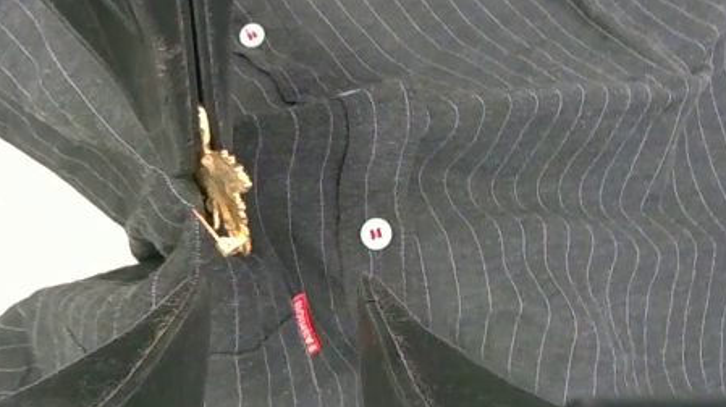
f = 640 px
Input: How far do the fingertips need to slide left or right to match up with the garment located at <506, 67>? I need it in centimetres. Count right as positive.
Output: 10.6
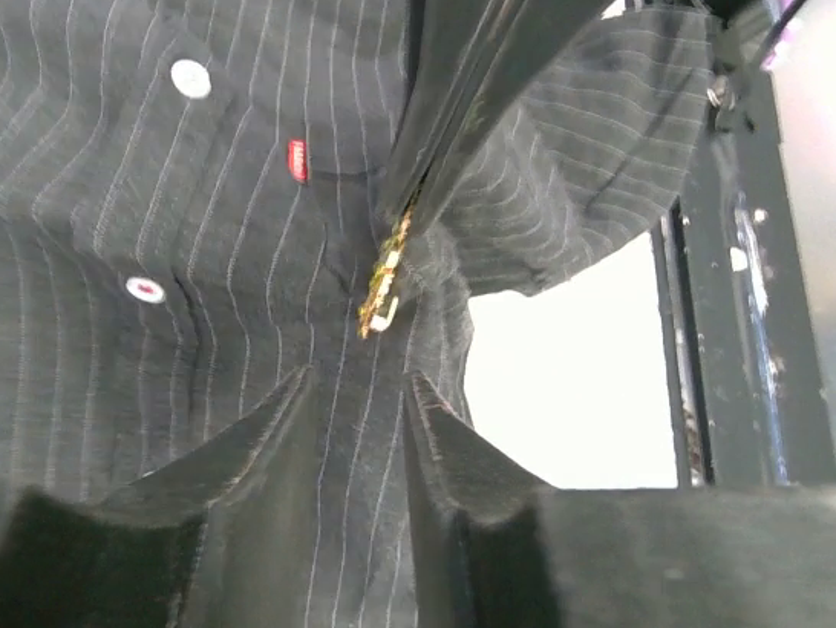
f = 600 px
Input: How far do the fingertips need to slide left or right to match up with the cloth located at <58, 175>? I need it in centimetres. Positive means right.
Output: -11.8
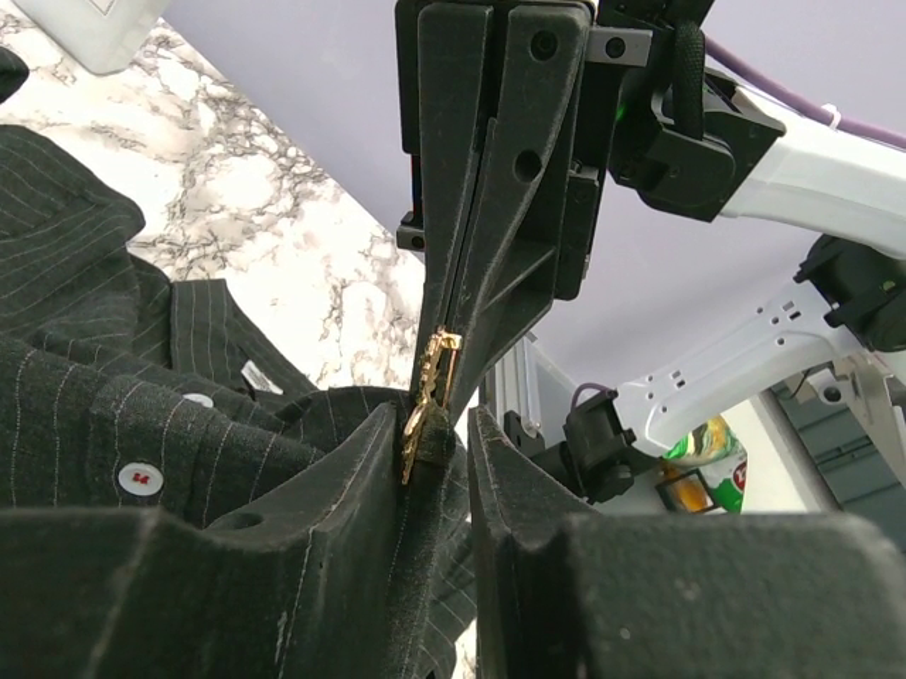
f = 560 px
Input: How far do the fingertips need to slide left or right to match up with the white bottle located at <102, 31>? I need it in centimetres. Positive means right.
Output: -25.9
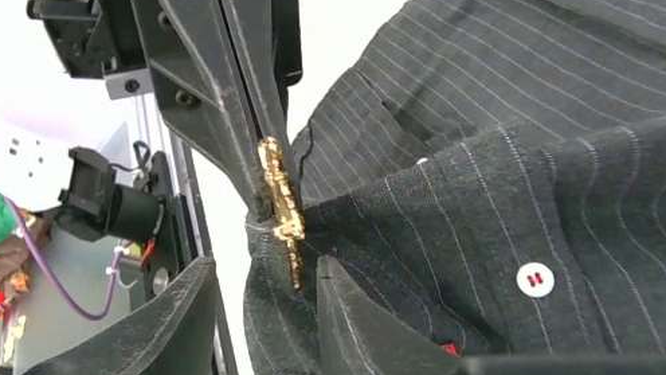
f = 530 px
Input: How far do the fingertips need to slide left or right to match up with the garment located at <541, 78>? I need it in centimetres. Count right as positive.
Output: 16.7
